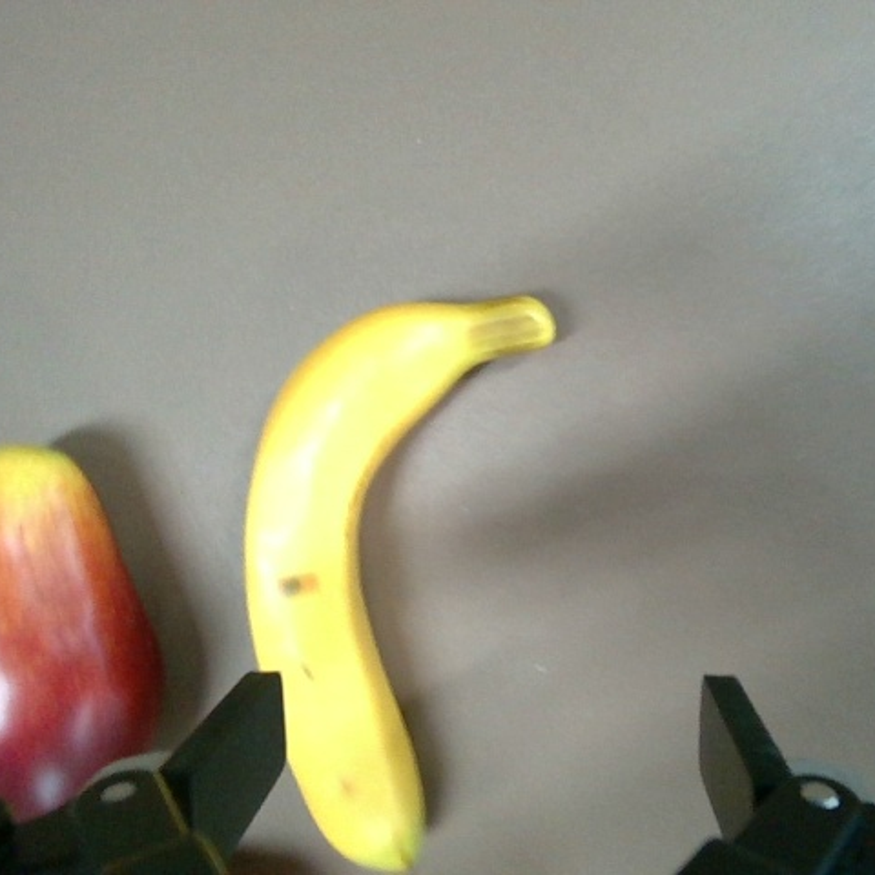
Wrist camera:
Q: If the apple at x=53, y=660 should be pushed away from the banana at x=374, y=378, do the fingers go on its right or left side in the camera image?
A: right
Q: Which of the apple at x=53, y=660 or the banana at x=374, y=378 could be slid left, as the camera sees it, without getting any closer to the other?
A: the apple
